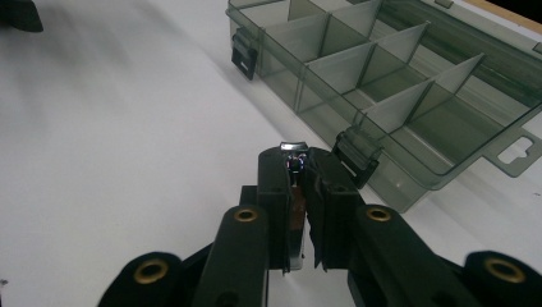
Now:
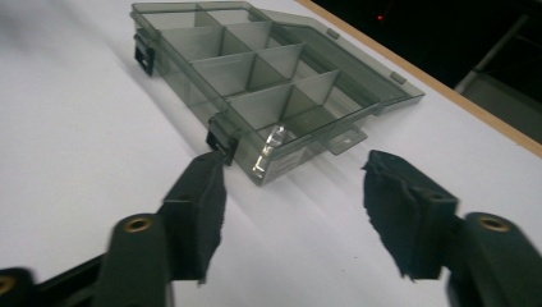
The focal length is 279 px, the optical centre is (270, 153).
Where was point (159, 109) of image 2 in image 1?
[266, 119]
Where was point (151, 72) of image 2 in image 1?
[252, 76]
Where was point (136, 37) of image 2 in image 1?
[235, 38]
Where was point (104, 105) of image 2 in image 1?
[210, 119]
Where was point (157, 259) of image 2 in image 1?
on the gripper
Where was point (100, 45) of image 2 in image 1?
[194, 49]
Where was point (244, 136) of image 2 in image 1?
[389, 157]
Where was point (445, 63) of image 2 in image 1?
out of view
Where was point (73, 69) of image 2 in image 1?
[174, 80]
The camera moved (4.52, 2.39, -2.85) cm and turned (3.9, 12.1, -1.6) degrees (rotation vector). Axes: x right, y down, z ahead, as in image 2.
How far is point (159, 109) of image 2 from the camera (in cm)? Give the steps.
Same point in image 1: (266, 119)
Lens distortion: small
Corrected for the turn = (266, 119) rotated by (-3.9, -12.1, 1.6) degrees = (207, 137)
Disparity in x = 207 − 159 = 48 px
Pixels from centre = 207 − 270 = -63 px
Depth = (focal length × move right − pixels from centre × move ahead) / disparity = (279 × 4.52 − (-63) × (-2.85)) / 48 = (1261.08 − 179.55) / 48 = 1081.53 / 48 = 22.5 cm
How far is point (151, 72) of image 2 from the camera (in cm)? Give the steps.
Same point in image 1: (252, 76)
Lens distortion: small
Corrected for the turn = (252, 76) rotated by (-3.9, -12.1, 1.6) degrees = (194, 92)
Disparity in x = 194 − 151 = 43 px
Pixels from centre = 194 − 270 = -76 px
Depth = (focal length × move right − pixels from centre × move ahead) / disparity = (279 × 4.52 − (-76) × (-2.85)) / 43 = (1261.08 − 216.6) / 43 = 1044.48 / 43 = 24.3 cm
